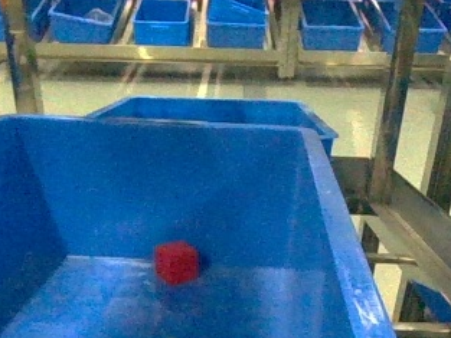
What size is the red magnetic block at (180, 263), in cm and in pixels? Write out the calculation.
Real size ≈ 4.9 cm
Endpoints: (154, 263), (198, 263)
Size in pixels = 198 − 154 = 44 px
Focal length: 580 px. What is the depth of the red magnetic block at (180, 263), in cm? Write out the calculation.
Depth = focal length × real size ÷ size in pixels = 580 × 4.9 ÷ 44 = 64.6 cm
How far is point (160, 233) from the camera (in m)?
0.683
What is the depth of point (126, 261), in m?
0.690
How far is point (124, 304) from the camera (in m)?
0.597
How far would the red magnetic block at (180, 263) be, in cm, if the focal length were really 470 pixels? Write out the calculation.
Depth = focal length × real size ÷ size in pixels = 470 × 4.9 ÷ 44 = 52.3 cm
